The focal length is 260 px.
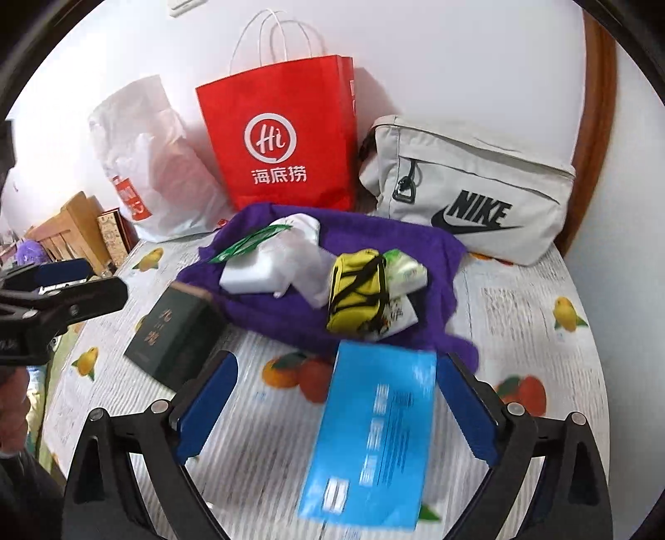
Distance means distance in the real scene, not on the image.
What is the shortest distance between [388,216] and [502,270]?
0.199m

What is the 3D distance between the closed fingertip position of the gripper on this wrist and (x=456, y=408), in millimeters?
65

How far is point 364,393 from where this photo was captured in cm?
18.5

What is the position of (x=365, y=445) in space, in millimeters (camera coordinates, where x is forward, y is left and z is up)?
(157, -20, -117)

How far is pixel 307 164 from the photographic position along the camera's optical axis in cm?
36.0

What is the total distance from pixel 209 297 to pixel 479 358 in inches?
12.36

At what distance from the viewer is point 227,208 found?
458mm

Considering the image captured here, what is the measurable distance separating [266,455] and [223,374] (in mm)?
168

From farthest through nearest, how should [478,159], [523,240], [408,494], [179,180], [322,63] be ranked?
1. [179,180]
2. [523,240]
3. [478,159]
4. [322,63]
5. [408,494]

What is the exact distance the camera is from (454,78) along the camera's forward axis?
0.304 metres

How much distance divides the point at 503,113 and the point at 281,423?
0.594 metres

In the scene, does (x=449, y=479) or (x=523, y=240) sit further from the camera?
(x=523, y=240)

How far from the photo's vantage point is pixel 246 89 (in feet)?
0.898

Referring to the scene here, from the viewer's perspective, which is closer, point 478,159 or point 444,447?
point 444,447

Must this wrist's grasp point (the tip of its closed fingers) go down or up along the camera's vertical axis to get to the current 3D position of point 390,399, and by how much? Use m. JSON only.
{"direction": "down", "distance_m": 0.053}

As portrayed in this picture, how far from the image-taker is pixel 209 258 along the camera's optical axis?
0.332 m

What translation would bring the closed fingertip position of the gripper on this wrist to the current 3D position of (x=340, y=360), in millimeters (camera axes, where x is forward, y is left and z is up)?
(79, -1, -29)

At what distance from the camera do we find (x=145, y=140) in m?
0.270

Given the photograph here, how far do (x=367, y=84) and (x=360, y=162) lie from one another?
0.150m

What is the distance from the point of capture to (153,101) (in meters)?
0.248

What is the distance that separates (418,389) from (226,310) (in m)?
0.226

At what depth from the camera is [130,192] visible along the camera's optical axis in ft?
1.044

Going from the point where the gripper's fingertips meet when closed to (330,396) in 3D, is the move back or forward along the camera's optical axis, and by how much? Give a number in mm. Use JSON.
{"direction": "forward", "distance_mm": 59}

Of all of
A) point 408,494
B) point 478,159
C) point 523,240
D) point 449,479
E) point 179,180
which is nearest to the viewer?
point 408,494

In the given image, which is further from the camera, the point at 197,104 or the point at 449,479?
the point at 197,104

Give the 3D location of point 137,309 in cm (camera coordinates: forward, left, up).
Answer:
(33.2, 33.7, -4.5)

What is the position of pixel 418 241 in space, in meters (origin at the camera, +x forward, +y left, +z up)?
(0.353, -0.116, 0.060)
